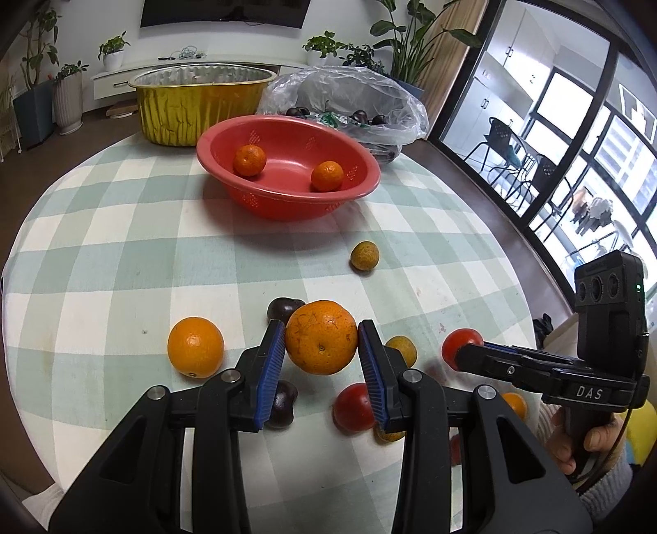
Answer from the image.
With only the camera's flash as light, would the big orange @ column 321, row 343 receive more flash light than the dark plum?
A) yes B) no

A

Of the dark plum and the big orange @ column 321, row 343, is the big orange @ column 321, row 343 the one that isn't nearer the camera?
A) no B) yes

A

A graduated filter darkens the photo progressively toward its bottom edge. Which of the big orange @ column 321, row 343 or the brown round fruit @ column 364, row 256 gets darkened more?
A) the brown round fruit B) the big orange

B

